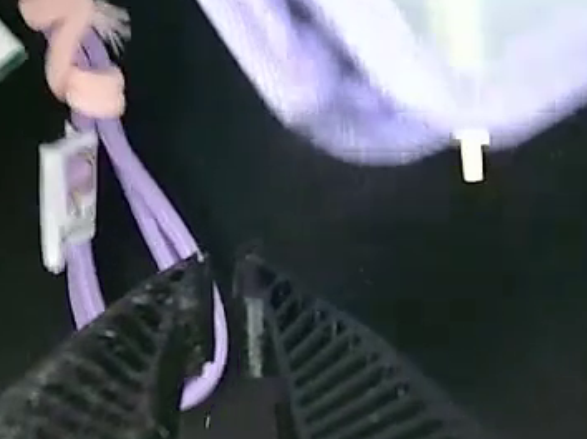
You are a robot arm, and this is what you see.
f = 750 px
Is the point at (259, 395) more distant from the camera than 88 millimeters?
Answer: Yes
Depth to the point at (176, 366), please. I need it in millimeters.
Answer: 109 millimeters
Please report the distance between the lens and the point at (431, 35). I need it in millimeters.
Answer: 213 millimeters
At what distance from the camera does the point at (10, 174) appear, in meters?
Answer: 0.190 meters
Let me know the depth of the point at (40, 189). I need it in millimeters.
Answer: 192 millimeters
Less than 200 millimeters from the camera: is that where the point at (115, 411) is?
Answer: Yes
